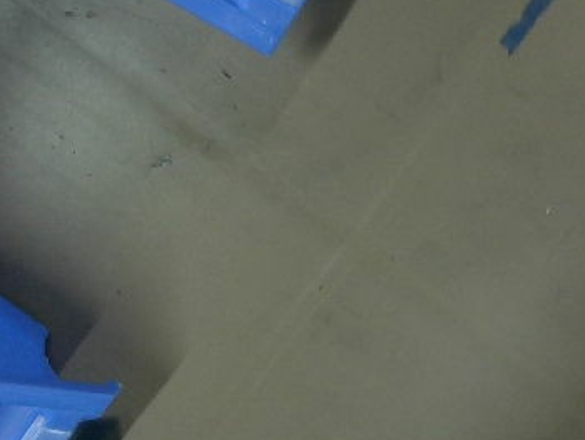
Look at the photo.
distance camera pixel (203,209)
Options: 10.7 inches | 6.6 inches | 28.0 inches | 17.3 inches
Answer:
17.3 inches
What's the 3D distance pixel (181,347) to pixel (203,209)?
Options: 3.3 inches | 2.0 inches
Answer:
3.3 inches
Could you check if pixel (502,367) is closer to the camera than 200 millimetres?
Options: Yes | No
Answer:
No
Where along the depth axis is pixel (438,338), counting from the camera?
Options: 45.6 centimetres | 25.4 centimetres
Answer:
45.6 centimetres
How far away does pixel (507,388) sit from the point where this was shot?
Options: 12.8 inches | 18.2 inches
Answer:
18.2 inches
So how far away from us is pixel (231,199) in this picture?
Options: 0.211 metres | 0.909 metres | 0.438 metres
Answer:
0.438 metres
